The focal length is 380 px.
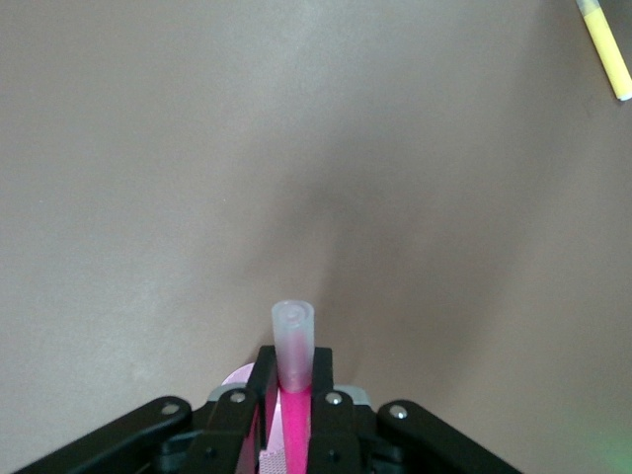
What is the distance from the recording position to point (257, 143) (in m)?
0.325

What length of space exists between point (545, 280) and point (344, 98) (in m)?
0.269

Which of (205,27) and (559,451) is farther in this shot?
(559,451)

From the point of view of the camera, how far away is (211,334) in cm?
31.6

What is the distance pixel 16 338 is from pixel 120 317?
0.074 metres

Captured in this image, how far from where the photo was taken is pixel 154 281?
0.307 meters

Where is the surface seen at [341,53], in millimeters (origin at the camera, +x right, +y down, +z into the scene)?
(20, -168, 341)

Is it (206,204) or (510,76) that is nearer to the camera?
(206,204)

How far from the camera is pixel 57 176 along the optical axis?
29.3 centimetres

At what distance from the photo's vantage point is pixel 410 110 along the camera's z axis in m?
0.354

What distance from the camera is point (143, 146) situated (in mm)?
306

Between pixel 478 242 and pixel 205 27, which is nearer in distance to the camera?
pixel 205 27

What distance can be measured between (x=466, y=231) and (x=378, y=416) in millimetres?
286

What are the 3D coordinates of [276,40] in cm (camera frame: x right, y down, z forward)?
(-3.7, -17.3, 32.8)

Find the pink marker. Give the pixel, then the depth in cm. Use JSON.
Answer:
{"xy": [294, 420], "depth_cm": 16.4}

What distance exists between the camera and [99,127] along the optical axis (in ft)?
0.982

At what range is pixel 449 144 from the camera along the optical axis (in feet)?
1.187

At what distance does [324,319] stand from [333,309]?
0.46 inches
